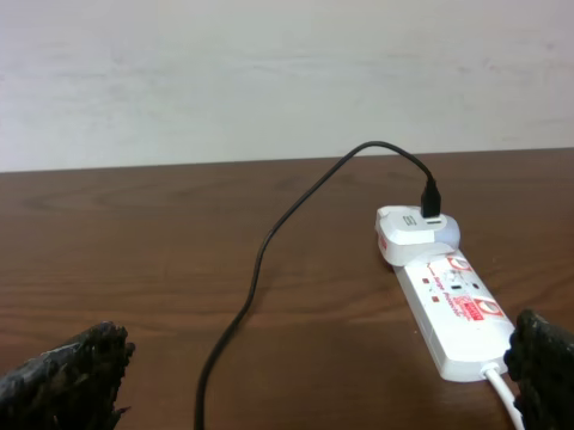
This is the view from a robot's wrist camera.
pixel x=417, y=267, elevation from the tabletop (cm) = 2.6
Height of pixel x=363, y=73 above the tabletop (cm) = 12.7
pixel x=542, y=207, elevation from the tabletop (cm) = 0.0
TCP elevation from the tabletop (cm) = 16.2
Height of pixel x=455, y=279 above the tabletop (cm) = 2.8
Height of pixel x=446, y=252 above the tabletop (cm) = 2.9
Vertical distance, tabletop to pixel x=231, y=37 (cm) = 18.1
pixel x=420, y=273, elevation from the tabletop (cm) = 2.7
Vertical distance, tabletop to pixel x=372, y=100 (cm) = 8.8
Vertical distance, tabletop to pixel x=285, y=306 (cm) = 0.0
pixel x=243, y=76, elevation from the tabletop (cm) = 12.9
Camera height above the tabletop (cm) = 24.1
